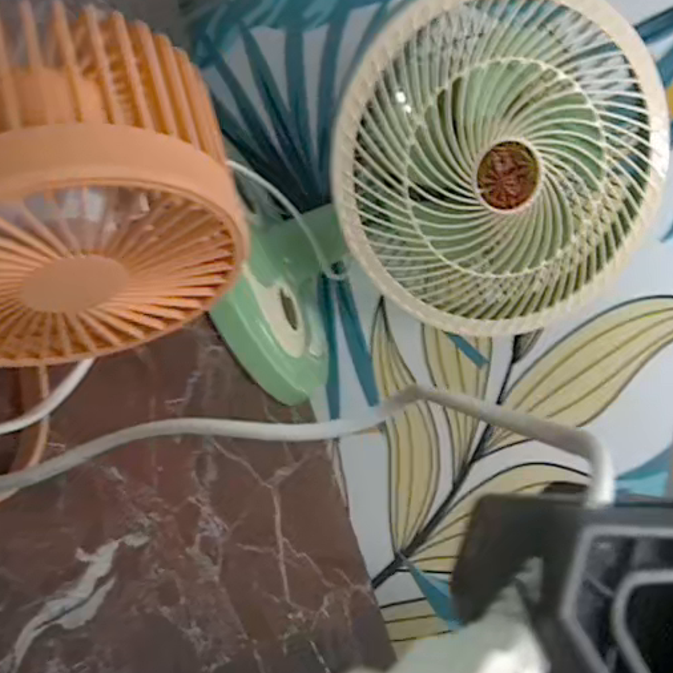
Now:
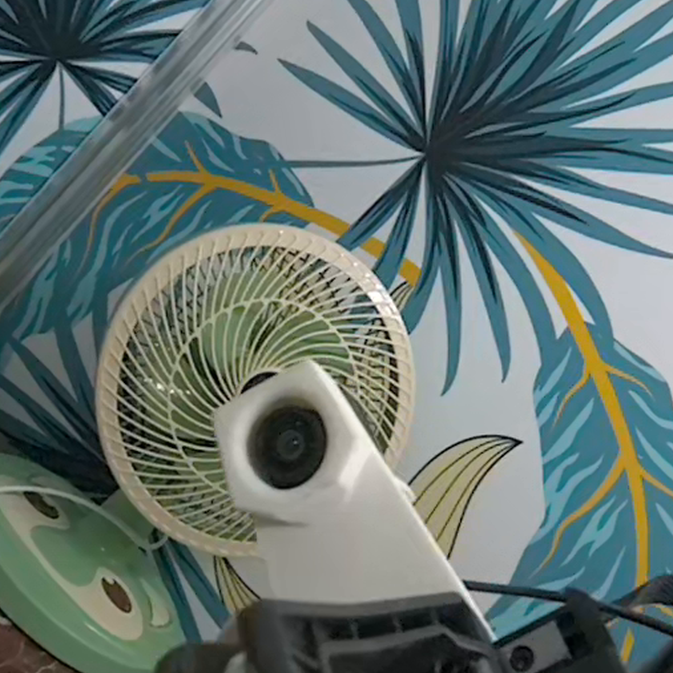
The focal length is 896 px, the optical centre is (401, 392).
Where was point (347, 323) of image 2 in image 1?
[614, 123]
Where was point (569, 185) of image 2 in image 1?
out of view
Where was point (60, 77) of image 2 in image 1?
out of view
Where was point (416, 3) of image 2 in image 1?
out of view
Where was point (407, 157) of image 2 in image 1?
out of view
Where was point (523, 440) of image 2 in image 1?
out of view
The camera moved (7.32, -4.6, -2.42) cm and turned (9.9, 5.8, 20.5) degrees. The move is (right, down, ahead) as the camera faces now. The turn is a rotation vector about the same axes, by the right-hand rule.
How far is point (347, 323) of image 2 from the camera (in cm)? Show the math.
Match in image 1: (614, 123)
Lens distortion: small, but non-square pixels can throw off triangulation
Depth: about 67.1 cm
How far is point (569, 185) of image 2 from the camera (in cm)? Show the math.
Match in image 1: out of view, so can't triangulate
Depth: about 80.7 cm
